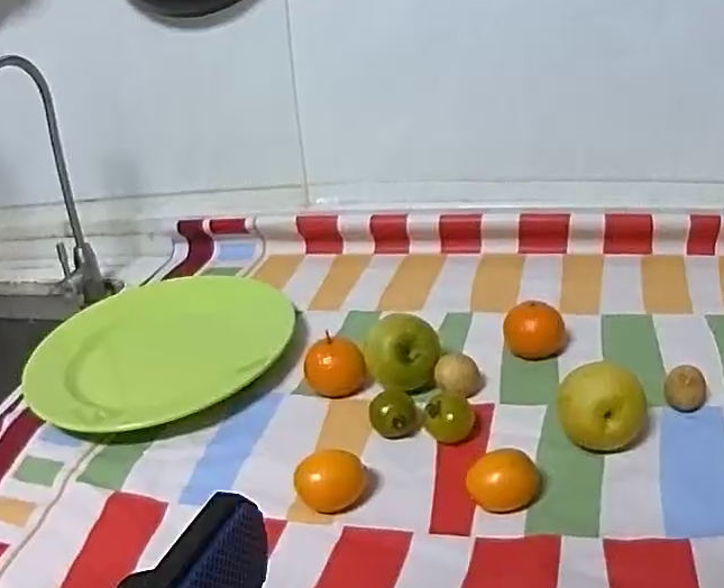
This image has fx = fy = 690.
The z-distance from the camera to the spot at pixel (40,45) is 68 cm.
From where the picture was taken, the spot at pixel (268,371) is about 49 cm away.
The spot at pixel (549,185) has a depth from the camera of 59 cm.
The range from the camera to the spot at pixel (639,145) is 55 cm.
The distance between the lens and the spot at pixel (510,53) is 55 cm.
